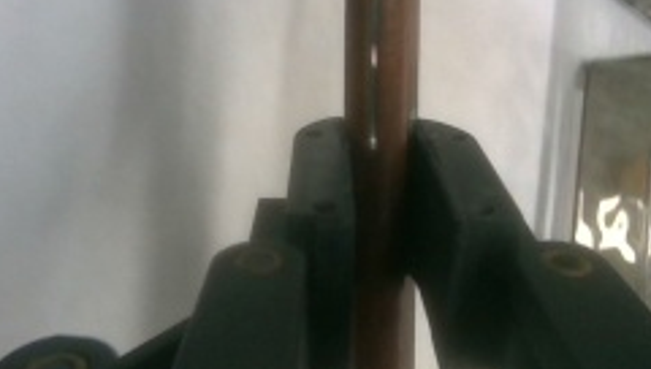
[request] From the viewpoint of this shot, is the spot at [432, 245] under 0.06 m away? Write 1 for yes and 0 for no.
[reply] 0
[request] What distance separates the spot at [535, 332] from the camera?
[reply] It's 0.062 m away.
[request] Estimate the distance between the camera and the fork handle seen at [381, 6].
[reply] 0.089 m from the camera.
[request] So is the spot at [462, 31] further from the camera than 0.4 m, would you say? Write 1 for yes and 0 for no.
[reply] 0
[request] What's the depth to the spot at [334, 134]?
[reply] About 0.094 m from the camera.
